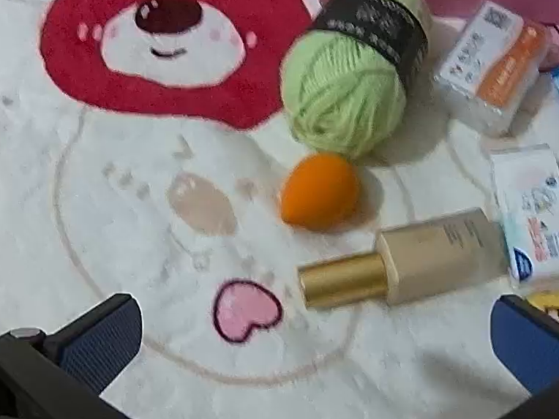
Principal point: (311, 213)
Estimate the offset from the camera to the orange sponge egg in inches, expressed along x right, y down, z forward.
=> [0.2, 0.0, 12.3]
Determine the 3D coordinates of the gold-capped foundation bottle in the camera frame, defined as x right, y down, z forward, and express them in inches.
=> [2.1, 1.6, 11.5]
